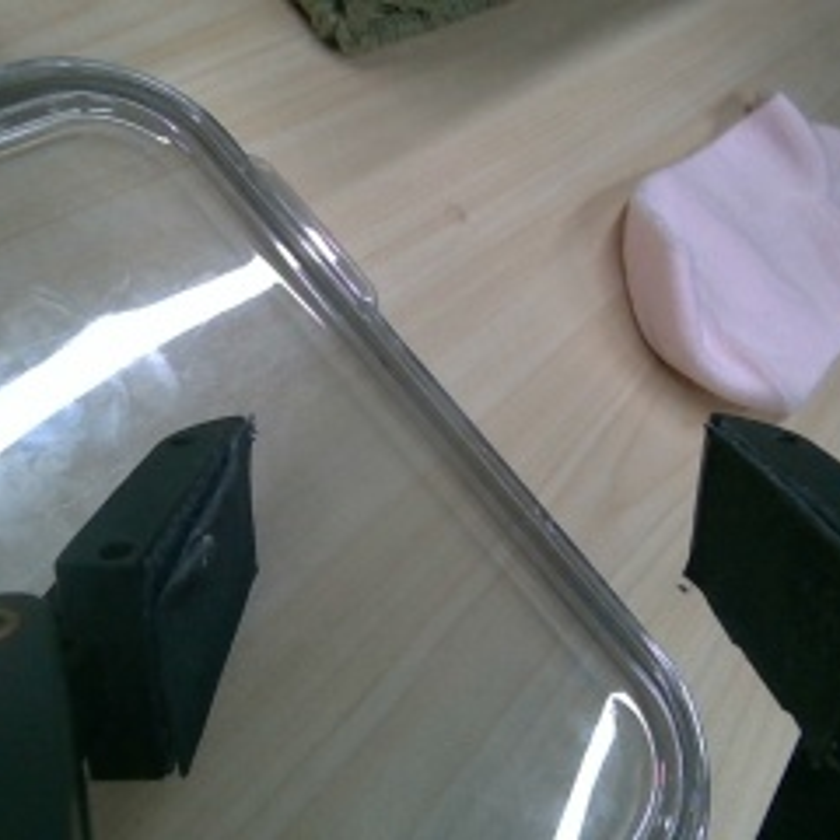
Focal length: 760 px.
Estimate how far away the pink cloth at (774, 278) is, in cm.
24.8
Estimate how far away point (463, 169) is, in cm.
19.9
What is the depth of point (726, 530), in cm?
9.1
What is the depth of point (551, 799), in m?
0.144
